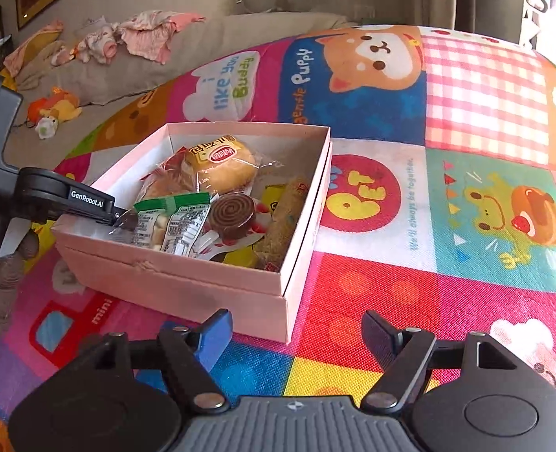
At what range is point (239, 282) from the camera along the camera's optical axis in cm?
14.1

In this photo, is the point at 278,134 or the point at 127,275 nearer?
the point at 127,275

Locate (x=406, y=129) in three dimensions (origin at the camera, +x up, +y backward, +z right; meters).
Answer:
(0.127, -0.340, 0.164)

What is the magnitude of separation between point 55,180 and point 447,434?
242 millimetres

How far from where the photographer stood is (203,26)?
0.91m

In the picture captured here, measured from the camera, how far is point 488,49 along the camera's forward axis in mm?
286

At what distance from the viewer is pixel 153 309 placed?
204 mm

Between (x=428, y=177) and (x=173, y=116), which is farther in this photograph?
(x=173, y=116)

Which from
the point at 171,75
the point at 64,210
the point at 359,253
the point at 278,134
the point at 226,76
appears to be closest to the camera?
the point at 64,210

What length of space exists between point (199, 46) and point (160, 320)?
1082 mm

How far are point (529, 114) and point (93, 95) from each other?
164.4 centimetres

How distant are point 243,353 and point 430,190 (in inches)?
10.13

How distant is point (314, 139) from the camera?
0.28 m

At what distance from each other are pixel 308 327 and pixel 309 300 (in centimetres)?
2.3

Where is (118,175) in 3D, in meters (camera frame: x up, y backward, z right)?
(0.050, -0.254, -0.156)

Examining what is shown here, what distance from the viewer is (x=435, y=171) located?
0.31 metres

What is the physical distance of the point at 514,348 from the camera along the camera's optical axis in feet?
0.50

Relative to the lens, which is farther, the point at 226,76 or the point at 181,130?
the point at 226,76

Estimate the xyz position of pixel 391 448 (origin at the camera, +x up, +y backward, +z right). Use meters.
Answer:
(-0.039, -0.038, 0.019)

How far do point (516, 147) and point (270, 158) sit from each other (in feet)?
1.09

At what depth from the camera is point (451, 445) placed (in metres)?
0.03

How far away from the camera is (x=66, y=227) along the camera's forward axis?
0.20 metres

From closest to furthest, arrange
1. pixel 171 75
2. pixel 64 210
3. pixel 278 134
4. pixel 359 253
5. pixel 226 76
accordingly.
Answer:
pixel 64 210 → pixel 359 253 → pixel 278 134 → pixel 226 76 → pixel 171 75
